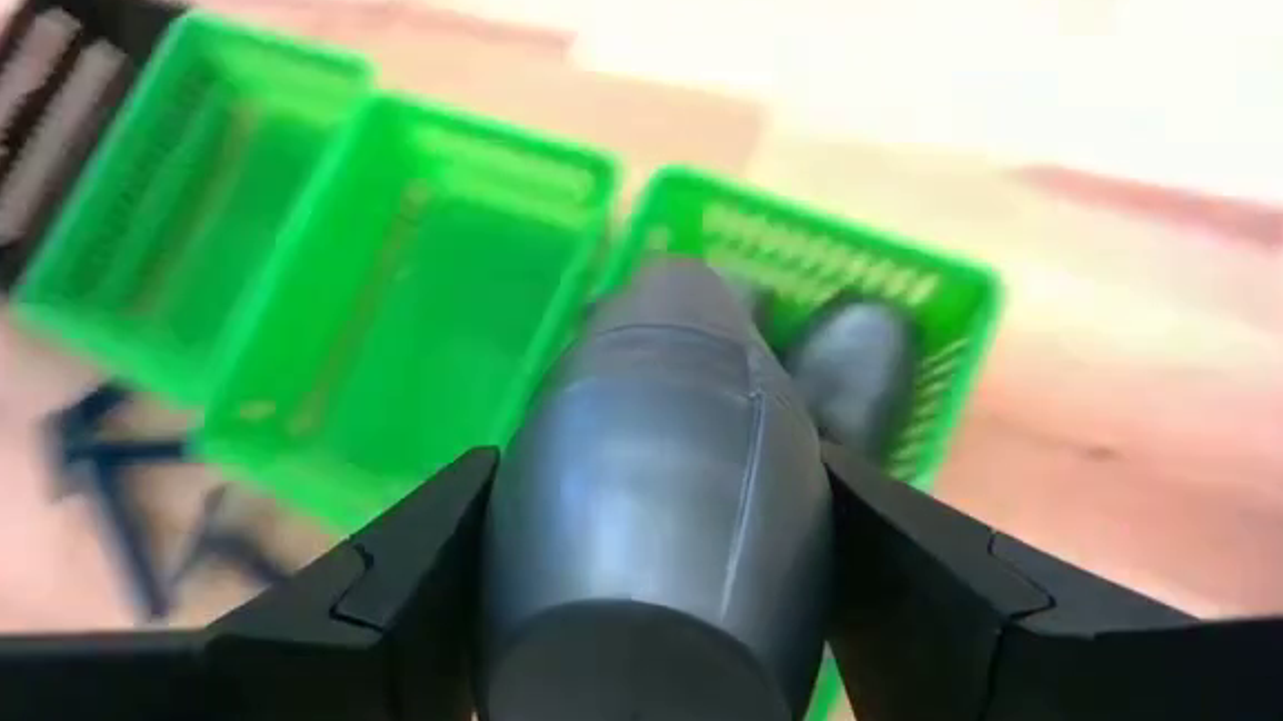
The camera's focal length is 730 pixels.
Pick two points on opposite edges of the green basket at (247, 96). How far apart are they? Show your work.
Real size ≈ 15.1 cm
Edges: (100, 364), (274, 36)
Size in pixels = √((274 - 100)² + (364 - 36)²) = 371 px
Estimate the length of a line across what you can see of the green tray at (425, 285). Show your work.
Real size ≈ 15.0 cm
Edges: (308, 512), (508, 127)
Size in pixels = √((508 - 308)² + (512 - 127)²) = 434 px
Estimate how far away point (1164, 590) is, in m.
0.221
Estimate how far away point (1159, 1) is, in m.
0.264
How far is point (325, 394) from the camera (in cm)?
30.4
